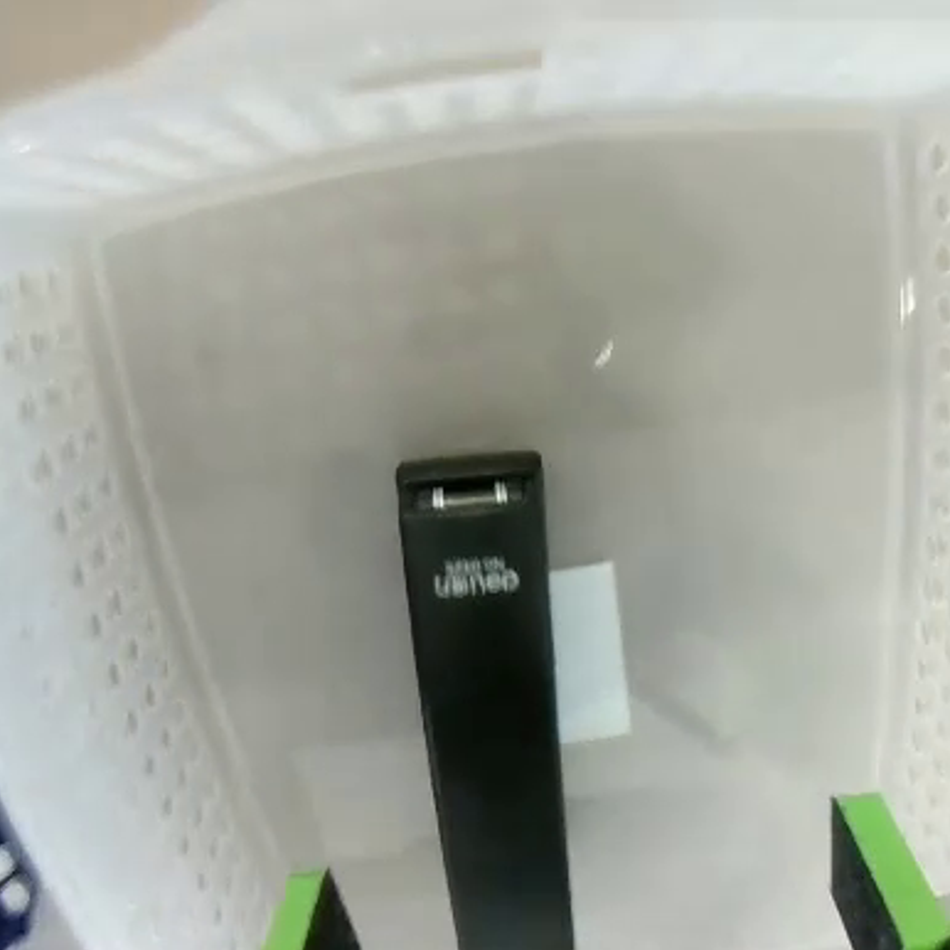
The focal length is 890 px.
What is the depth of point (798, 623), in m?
0.230
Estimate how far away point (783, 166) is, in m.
0.177
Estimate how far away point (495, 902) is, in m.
0.195
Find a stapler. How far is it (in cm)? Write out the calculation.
Location: (490, 710)
Edges: (424, 720), (557, 711)
Size in pixels = √((557 - 424)² + (720 - 711)²) = 133 px
Physical size ≈ 2.7 cm
Depth = focal length × physical size / size in pixels = 890 × 2.7 / 133 = 18.1 cm
